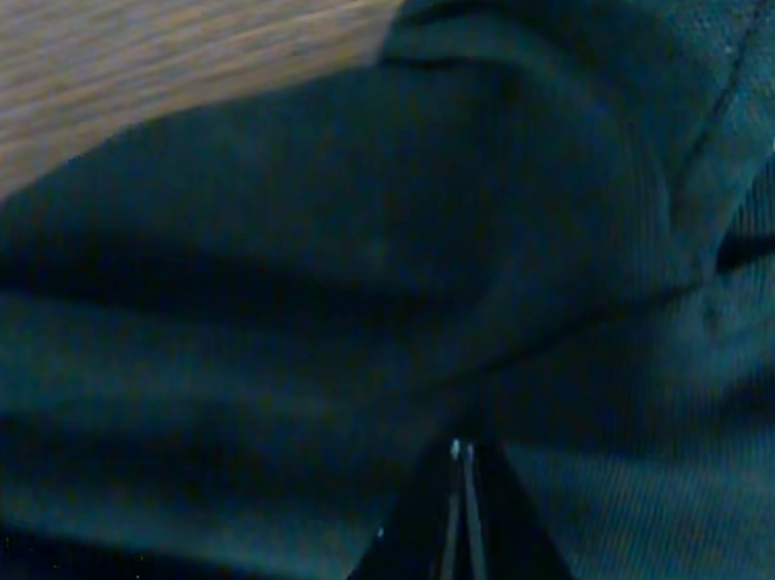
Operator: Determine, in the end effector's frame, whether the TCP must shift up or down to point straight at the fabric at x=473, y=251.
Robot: You'd move up.
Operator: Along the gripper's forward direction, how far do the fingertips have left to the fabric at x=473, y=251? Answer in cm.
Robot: Estimated 2.4 cm.
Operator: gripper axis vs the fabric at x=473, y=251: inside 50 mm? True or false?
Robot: True
